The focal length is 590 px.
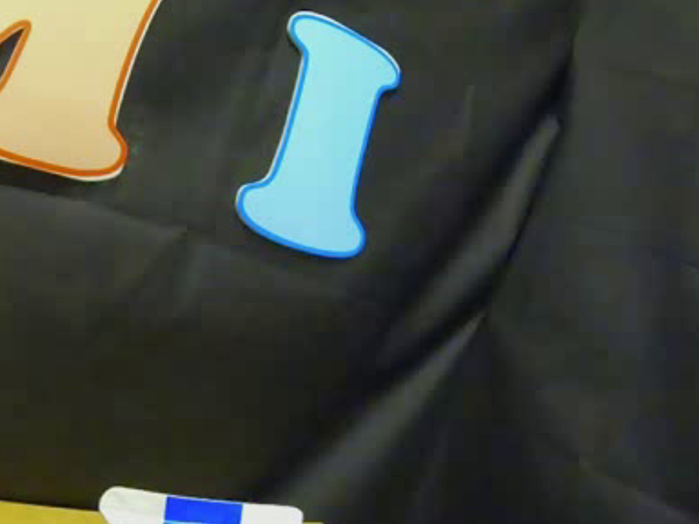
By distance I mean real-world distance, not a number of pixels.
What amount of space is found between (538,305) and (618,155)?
11.66 inches

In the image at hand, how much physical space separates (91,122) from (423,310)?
0.481 m

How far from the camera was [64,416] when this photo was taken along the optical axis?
1.532ft

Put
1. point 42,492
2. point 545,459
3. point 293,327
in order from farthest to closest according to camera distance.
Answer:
point 545,459 > point 293,327 > point 42,492

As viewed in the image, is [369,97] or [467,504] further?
[467,504]

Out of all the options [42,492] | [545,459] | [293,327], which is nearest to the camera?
[42,492]

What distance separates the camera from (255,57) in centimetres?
54.1

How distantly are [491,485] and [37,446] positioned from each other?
23.45 inches

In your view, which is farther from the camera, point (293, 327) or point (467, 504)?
point (467, 504)

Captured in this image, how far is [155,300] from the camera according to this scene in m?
0.509

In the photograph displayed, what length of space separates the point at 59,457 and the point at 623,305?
73.2 centimetres

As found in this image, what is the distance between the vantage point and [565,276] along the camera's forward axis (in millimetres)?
793

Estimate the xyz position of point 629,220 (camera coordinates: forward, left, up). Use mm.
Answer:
(782, -412, 83)

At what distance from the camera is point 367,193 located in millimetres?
657

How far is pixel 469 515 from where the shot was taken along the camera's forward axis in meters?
0.744

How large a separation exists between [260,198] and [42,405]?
0.306 meters

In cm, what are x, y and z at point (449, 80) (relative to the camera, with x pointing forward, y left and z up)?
(73.1, -14.1, 27.2)

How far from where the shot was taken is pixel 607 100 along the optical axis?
85.1 centimetres

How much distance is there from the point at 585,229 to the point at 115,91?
648 mm

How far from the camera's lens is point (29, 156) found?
1.355 ft

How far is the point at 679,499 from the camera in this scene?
2.049 feet

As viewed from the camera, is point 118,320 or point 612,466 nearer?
point 118,320

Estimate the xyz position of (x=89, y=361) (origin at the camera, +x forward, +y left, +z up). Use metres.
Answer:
(0.475, 0.231, -0.099)
